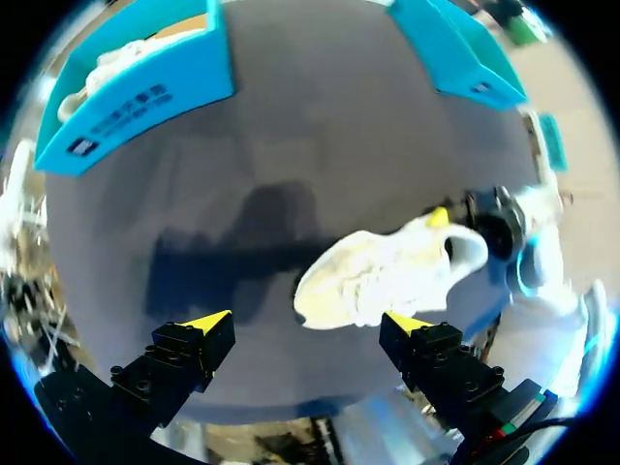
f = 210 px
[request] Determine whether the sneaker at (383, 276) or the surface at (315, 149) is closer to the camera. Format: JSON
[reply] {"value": "sneaker at (383, 276)"}
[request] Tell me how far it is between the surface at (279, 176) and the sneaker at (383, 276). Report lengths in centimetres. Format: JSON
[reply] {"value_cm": 18.3}
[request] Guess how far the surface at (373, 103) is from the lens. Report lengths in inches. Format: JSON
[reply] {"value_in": 10.8}
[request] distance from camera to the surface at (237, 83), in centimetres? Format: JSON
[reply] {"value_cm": 23.5}
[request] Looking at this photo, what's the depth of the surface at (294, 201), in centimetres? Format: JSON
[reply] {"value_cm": 27.5}
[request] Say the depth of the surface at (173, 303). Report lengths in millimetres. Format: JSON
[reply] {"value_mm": 262}
